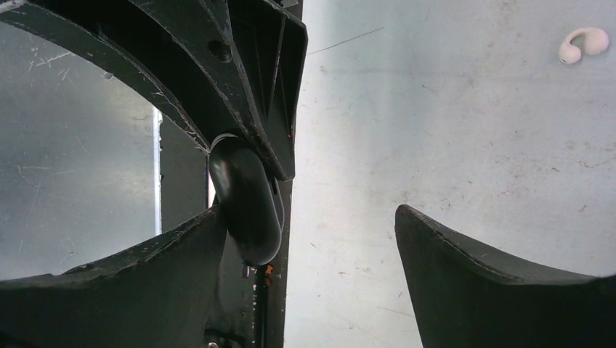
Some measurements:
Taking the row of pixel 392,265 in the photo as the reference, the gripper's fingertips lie above it.
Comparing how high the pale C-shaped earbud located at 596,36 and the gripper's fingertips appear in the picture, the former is higher.
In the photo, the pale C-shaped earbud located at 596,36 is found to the right of the gripper.
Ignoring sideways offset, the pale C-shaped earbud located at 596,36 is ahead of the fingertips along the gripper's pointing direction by 13 centimetres.
